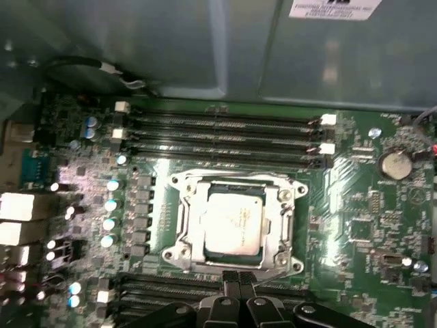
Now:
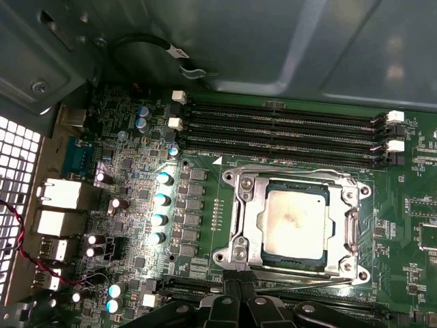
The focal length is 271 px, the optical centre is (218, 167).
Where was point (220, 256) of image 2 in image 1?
[169, 254]
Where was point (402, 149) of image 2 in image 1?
[332, 152]
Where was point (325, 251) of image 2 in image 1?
[261, 247]
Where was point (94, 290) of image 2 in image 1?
[58, 288]
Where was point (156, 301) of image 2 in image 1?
[110, 296]
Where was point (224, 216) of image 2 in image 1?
[172, 218]
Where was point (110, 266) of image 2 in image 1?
[72, 266]
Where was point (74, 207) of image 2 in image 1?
[29, 218]
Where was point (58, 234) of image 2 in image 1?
[16, 243]
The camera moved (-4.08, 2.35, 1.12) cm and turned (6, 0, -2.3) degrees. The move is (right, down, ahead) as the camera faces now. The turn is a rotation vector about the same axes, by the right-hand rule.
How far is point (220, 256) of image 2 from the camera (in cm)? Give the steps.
Match in image 1: (169, 254)
Lens distortion: small
Corrected for the turn = (169, 254) rotated by (-6, 0, 2.3) degrees = (163, 284)
Disparity in x = 163 - 220 = -57 px
Pixels from centre = 163 - 218 = -55 px
Depth = (focal length × move right - pixels from centre × move ahead) / disparity = (271 × (-4.08) - (-55) × 1.12) / (-57) = (-1105.68 - (-61.6)) / (-57) = -1044.08 / (-57) = 18.3 cm
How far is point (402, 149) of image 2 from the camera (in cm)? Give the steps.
Match in image 1: (332, 152)
Lens distortion: small
Corrected for the turn = (332, 152) rotated by (-6, 0, 2.3) degrees = (332, 185)
Disparity in x = 332 - 402 = -70 px
Pixels from centre = 332 - 218 = 114 px
Depth = (focal length × move right - pixels from centre × move ahead) / disparity = (271 × (-4.08) - 114 × 1.12) / (-70) = (-1105.68 - 127.68) / (-70) = -1233.36 / (-70) = 17.6 cm
